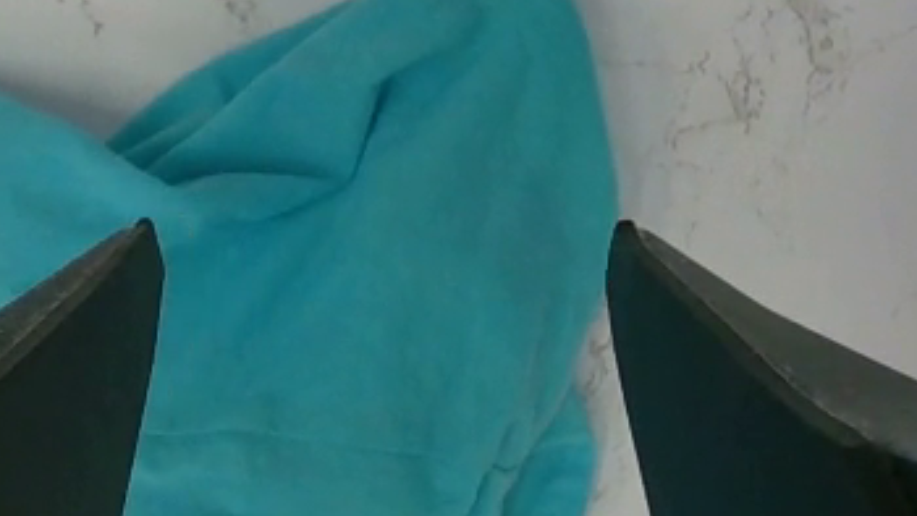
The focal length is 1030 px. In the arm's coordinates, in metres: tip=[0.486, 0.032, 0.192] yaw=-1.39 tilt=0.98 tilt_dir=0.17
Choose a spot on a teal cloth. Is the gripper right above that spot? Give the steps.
Teal cloth: at (378, 189)
Spot straight below the gripper: (380, 244)
Error right in the image ≈ 0.000 m
Error up in the image ≈ 0.016 m
Image right, in the arm's axes = (cos(yaw), sin(yaw)) = (cos(-1.39), sin(-1.39)) = (0.180, -0.984)
Image up, in the arm's axes = (-sin(yaw), cos(yaw)) = (0.984, 0.180)
Move = error right × image right + error up × image up = 0.000 × (0.180, -0.984) + 0.016 × (0.984, 0.180) = (0.016, 0.003) m
New position = tip + move = (0.486, 0.032) + (0.016, 0.003) = (0.502, 0.035) m
Length of the move = √(0.016² + 0.003²) = 0.016 m
Lined up (within 0.02 m)? 0.016 < 0.02, so yes
